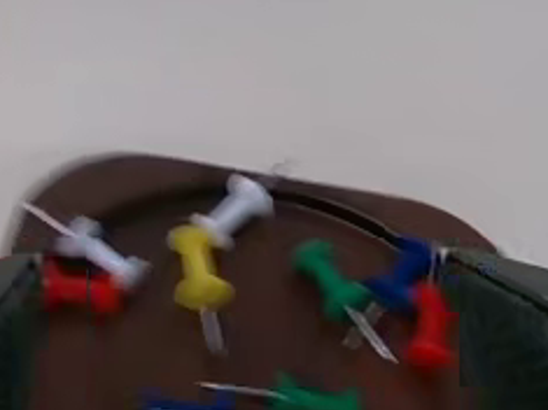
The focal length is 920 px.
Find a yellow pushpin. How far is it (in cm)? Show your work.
Location: (199, 292)
Opposite edges: (175, 228), (221, 332)
Size in pixels = sqrt((221 - 175)^2 + (332 - 228)^2) = 114 px
Physical size ≈ 2.0 cm
Distance from the camera = focal length * physical size / size in pixels = 920 * 2.0 / 114 = 16.1 cm
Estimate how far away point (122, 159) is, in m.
0.172
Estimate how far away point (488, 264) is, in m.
0.098
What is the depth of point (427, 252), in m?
0.167
